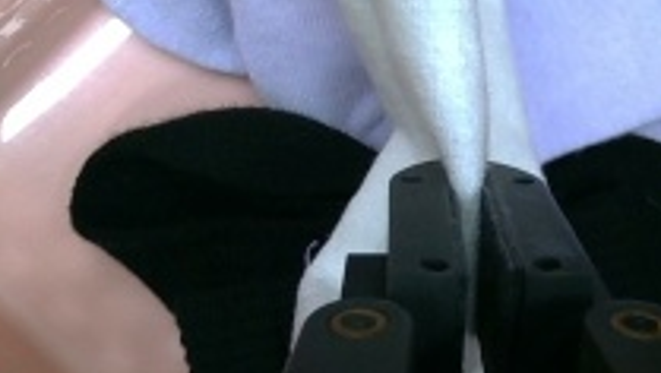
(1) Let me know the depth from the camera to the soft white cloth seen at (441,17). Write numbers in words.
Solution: Ninety-seven millimetres.
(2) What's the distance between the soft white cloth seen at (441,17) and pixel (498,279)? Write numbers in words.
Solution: Thirty-eight millimetres.
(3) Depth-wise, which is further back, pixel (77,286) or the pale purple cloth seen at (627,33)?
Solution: Pixel (77,286).
